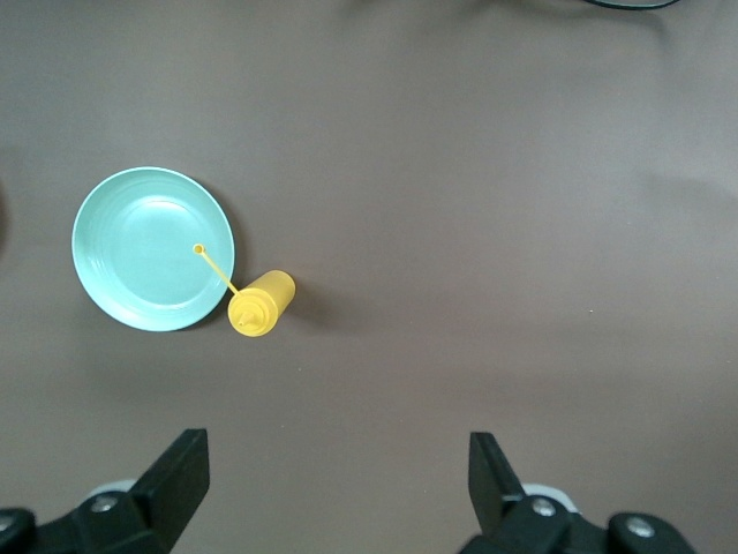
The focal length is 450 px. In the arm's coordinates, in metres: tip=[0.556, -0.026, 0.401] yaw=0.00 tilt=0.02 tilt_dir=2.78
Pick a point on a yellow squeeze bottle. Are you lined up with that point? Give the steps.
Yellow squeeze bottle: pixel (263, 305)
Spot straight below the gripper: (367, 291)
Gap right in the image: about -0.093 m
Gap up in the image: about 0.009 m (measured parallel to the ground, though from here the point appears below the landing spot)
Image right, in the arm's axes = (cos(yaw), sin(yaw)) = (cos(0.00), sin(0.00)) = (1.000, 0.000)
Image up, in the arm's axes = (-sin(yaw), cos(yaw)) = (0.000, 1.000)
Move = gap right * image right + gap up * image up = -0.093 * (1.000, 0.000) + 0.009 * (0.000, 1.000) = (-0.093, 0.009) m
Goal = tip + move = (0.556, -0.026) + (-0.093, 0.009) = (0.463, -0.017) m
Length of the move = sqrt((-0.093)^2 + 0.009^2) = 0.093 m
Lined up (within 0.02 m)? 0.093 >= 0.02, so no
